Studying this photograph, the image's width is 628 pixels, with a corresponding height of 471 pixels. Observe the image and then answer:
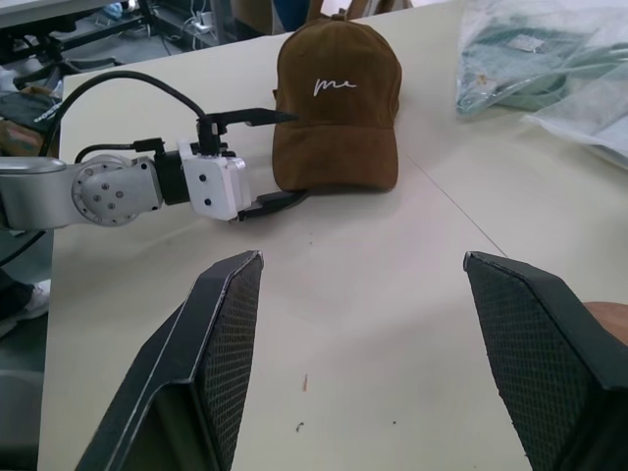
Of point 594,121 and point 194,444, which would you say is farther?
point 594,121

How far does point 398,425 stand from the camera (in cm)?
26.1

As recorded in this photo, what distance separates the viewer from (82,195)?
12.52 inches

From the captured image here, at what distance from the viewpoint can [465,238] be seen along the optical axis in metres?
0.377

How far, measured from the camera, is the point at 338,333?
0.311 meters

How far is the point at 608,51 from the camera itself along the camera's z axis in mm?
499

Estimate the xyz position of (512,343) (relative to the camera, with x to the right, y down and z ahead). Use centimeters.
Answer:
(4.1, 2.2, 7.8)

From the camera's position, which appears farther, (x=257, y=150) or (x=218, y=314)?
(x=257, y=150)

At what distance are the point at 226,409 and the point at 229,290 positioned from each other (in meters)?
0.021

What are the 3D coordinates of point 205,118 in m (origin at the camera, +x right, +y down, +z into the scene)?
(-0.085, -0.096, 0.318)

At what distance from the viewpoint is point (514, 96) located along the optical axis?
1.649ft

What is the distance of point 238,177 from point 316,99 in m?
0.156

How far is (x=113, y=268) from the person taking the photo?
0.361 m

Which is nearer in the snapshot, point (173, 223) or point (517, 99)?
point (173, 223)

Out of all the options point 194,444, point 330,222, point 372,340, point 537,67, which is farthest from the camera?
point 537,67

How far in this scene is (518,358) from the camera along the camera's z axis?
0.246ft

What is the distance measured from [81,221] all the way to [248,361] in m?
0.306

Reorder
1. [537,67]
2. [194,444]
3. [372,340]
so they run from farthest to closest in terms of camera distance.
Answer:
[537,67]
[372,340]
[194,444]

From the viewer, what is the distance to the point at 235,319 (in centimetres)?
7.7

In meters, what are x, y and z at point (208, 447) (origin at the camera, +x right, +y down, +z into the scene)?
(-0.017, 0.035, 0.063)

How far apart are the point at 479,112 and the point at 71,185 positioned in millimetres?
494

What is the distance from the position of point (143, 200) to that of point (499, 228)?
339 mm

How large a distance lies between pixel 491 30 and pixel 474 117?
0.480 feet
